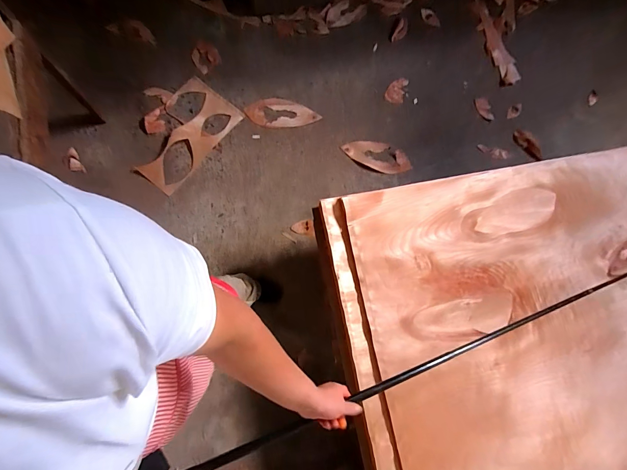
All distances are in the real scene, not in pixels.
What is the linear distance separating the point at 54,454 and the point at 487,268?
121.8cm

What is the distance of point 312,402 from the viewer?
1.596 ft

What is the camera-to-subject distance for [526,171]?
122.2cm

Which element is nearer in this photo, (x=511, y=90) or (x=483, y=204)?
(x=483, y=204)

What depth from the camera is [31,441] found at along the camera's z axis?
16.8 centimetres

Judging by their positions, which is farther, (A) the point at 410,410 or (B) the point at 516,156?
(B) the point at 516,156

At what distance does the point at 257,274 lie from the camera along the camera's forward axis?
55.23 inches

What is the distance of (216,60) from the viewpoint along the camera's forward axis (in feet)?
5.190

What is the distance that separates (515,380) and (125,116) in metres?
1.930

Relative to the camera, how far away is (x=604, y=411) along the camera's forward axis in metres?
1.166

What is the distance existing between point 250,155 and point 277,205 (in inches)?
10.41

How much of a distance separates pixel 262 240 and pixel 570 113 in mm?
1638

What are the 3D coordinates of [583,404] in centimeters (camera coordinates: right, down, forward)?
(90.6, 56.9, 115.6)

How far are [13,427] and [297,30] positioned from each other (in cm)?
179.2

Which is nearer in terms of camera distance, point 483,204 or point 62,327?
point 62,327

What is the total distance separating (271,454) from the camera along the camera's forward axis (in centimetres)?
126.3

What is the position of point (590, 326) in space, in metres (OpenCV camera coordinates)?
(0.955, 0.317, 1.195)

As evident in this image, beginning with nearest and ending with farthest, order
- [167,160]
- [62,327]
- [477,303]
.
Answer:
1. [62,327]
2. [477,303]
3. [167,160]

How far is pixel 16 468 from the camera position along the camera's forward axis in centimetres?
16.8

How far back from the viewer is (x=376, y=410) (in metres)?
1.011

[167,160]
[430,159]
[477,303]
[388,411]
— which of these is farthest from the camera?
[430,159]

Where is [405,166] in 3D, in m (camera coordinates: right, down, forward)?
(0.421, -0.319, 1.552)

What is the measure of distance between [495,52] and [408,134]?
656 millimetres
